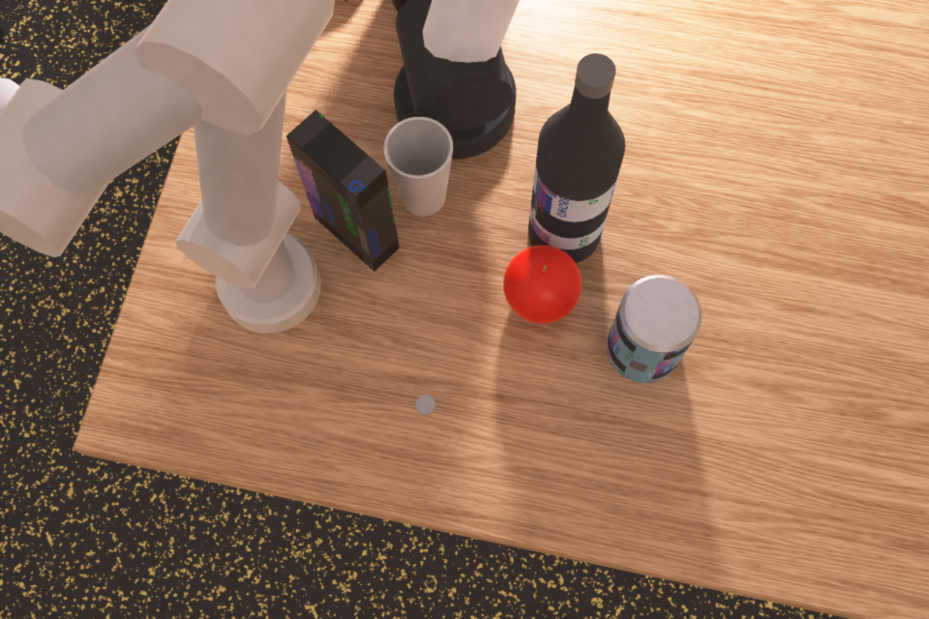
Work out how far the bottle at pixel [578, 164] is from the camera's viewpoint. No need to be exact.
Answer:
34 inches
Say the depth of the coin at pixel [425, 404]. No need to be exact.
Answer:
40 inches
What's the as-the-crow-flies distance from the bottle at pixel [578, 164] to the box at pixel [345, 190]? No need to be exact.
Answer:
8 inches
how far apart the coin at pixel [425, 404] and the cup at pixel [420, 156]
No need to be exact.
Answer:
10 inches
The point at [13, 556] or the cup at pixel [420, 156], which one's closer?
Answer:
The cup at pixel [420, 156]
